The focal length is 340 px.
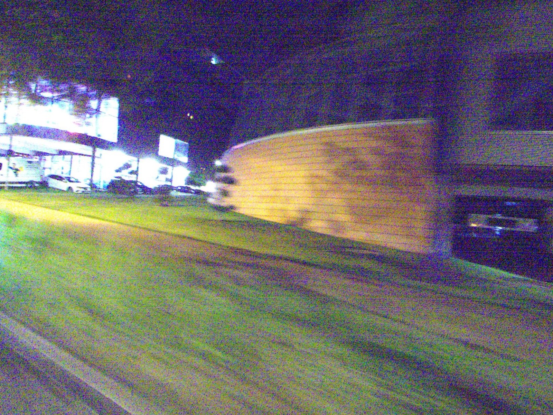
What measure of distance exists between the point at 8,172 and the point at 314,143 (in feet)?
74.6

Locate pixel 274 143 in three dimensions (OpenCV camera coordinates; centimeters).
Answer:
(-10, -319, 1768)

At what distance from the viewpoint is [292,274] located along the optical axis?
7239 mm

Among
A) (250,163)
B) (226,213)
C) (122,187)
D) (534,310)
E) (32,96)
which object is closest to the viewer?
(534,310)

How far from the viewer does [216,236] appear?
11.7 m

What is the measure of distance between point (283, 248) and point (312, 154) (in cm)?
620

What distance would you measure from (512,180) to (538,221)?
57.4 feet

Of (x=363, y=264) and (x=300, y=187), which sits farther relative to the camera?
(x=300, y=187)

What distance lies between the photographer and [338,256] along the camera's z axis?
951 cm

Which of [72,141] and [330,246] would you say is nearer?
[330,246]

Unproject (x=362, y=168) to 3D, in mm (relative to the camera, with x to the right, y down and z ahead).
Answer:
(3497, -1511, 13691)

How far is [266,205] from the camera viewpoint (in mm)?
16396

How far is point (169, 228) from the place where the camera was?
12707 mm

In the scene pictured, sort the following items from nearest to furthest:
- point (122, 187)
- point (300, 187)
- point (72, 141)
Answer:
point (300, 187) → point (122, 187) → point (72, 141)

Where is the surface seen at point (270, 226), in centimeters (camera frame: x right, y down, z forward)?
(-24, 74, 1392)

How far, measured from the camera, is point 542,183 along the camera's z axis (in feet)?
71.0

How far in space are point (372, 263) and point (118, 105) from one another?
1022 cm

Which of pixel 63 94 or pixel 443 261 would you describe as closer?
pixel 443 261

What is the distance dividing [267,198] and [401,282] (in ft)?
32.1

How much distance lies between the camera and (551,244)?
96.6 feet

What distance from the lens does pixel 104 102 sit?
12.4m

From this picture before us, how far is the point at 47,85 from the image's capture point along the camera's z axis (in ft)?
35.1

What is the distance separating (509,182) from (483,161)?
10.9 m
